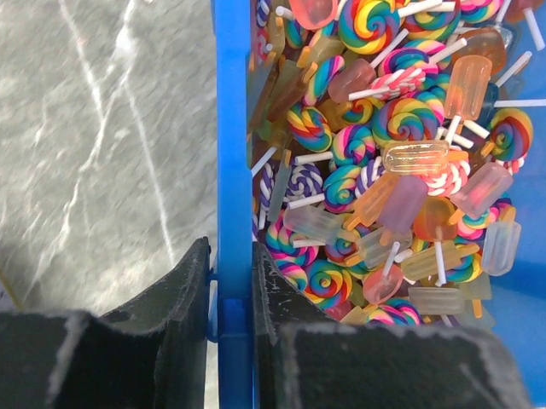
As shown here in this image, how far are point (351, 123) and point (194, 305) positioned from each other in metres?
0.121

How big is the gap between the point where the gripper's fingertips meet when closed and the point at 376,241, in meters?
0.071

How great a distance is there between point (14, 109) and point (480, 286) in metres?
0.278

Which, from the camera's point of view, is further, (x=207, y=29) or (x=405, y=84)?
(x=207, y=29)

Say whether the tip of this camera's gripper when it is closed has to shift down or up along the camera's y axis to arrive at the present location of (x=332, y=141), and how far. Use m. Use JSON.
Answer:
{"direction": "up", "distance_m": 0.047}

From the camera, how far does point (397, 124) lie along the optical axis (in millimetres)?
168

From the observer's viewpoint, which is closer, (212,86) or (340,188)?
(340,188)

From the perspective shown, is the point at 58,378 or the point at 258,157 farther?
the point at 258,157

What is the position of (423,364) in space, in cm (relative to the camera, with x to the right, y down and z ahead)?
(1.3, 1.4, 3.2)

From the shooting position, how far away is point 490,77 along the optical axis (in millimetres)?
172

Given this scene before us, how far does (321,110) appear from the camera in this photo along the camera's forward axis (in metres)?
0.171

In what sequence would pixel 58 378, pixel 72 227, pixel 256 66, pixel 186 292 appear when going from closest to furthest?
pixel 58 378 < pixel 186 292 < pixel 256 66 < pixel 72 227

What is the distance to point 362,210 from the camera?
0.572 ft

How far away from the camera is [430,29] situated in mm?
163

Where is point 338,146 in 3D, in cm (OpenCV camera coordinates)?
(3.0, -2.6, 17.1)

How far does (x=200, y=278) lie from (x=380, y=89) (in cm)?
11.7

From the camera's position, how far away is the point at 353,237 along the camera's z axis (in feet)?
0.582

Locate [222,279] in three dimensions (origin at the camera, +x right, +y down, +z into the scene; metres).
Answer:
(-0.016, 0.023, 0.113)

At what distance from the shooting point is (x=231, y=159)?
0.114 meters

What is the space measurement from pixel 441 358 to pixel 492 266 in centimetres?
17.5

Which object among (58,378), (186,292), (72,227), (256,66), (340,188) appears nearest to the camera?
(58,378)

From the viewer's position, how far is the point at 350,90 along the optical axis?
0.165m

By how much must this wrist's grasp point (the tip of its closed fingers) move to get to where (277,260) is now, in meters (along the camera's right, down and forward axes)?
(0.018, 0.009, 0.033)

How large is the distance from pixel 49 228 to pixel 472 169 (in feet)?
0.760

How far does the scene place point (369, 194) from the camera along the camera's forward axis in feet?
0.567

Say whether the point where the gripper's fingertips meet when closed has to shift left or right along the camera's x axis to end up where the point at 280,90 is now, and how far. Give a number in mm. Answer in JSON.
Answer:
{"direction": "right", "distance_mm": 19}

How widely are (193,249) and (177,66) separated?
13.8cm
